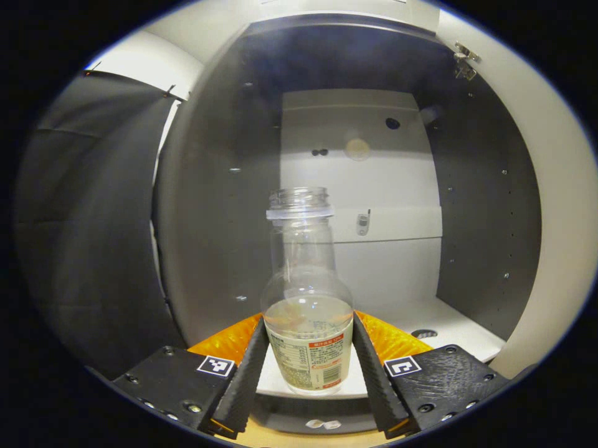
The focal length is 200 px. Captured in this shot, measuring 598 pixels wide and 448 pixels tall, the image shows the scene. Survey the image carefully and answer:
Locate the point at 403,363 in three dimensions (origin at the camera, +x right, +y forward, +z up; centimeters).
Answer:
(4.4, 5.8, -7.0)

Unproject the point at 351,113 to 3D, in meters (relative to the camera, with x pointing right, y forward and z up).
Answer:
(0.117, 0.391, 0.297)

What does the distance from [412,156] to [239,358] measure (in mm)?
467

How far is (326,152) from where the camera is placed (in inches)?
15.61

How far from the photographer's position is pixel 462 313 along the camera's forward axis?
9.37 inches

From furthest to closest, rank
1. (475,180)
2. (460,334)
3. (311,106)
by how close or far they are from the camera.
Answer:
(311,106), (475,180), (460,334)

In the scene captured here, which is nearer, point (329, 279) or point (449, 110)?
point (329, 279)

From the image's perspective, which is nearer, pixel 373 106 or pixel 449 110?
pixel 449 110

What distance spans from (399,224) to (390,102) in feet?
1.145

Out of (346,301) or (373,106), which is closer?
(346,301)

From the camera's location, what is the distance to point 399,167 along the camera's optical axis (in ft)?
1.198

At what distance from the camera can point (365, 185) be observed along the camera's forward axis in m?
0.376

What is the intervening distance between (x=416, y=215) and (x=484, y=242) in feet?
0.515

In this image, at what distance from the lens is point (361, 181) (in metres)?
0.378

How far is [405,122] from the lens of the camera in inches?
14.41

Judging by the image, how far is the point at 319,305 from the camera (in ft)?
0.320

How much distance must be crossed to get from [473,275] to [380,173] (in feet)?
0.953

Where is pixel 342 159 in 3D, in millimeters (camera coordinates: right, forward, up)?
(90, 389, 153)

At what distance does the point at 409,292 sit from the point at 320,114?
0.500m

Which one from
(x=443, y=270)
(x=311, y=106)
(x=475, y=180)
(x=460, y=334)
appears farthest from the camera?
(x=311, y=106)

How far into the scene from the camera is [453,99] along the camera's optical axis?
0.218m

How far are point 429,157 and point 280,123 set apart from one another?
35.1 centimetres

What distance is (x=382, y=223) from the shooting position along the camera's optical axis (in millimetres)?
362
